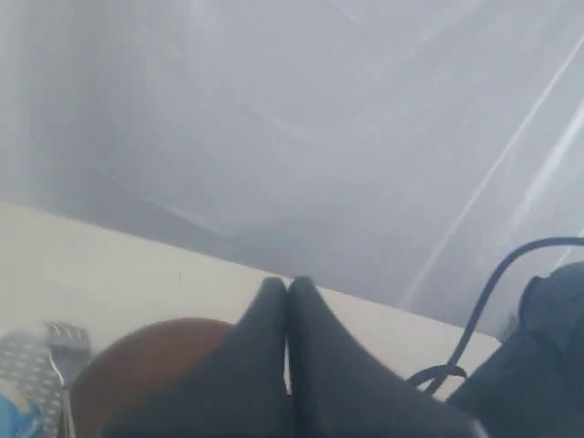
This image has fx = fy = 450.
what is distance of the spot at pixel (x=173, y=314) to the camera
Its depth is about 552 mm.
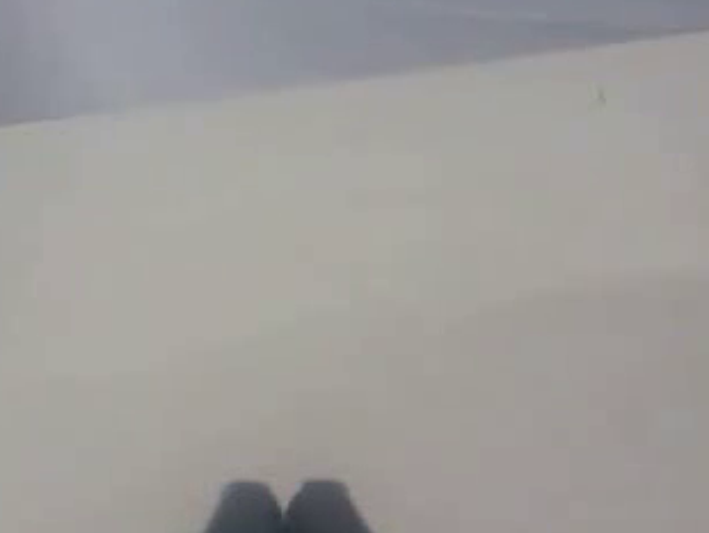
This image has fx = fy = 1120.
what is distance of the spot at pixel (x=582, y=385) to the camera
Its depth is about 436 mm.
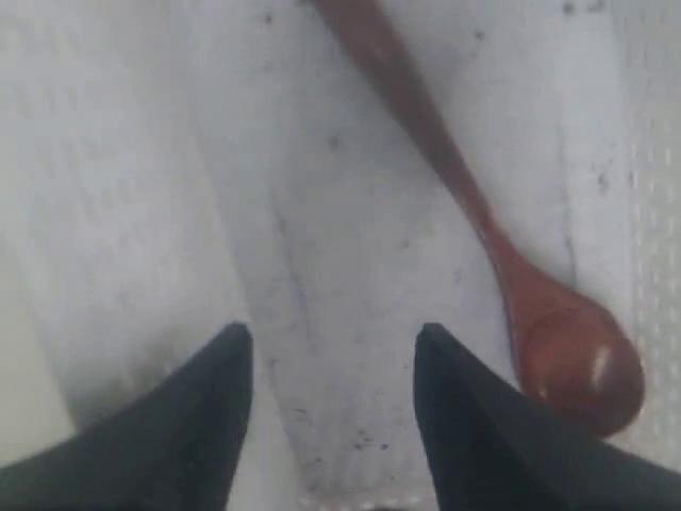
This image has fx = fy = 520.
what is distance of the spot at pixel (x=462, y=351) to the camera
Its depth is about 100 mm.
